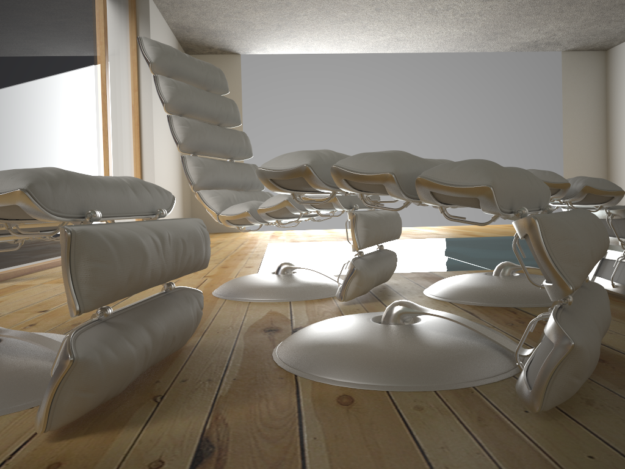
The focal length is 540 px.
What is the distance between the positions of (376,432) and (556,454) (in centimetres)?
23

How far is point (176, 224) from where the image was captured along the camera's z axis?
3.60 feet

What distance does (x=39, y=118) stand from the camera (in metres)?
3.15

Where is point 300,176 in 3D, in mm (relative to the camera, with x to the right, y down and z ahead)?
(-22, -77, 995)

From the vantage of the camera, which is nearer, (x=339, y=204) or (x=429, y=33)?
(x=339, y=204)

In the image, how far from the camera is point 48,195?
0.79 meters

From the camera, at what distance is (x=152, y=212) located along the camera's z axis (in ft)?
3.79

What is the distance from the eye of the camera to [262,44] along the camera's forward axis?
705 centimetres

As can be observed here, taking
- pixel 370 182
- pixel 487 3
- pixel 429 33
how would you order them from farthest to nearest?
pixel 429 33
pixel 487 3
pixel 370 182

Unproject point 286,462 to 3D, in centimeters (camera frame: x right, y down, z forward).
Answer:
(-3, 31, 68)

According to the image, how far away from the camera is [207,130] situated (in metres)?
2.07

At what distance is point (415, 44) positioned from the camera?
23.7 feet

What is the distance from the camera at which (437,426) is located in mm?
777

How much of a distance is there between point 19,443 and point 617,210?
1.67 meters

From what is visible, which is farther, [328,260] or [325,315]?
[328,260]

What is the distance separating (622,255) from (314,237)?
4.12m

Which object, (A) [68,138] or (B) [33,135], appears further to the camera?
(A) [68,138]

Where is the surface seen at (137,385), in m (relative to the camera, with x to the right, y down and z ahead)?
(-0.32, 0.31, 1.00)

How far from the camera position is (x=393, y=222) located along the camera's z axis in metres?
2.01

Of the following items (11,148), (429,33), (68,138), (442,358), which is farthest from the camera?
(429,33)

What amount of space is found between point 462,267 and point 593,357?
189 centimetres

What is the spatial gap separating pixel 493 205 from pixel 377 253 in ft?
4.06

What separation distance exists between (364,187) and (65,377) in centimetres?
56
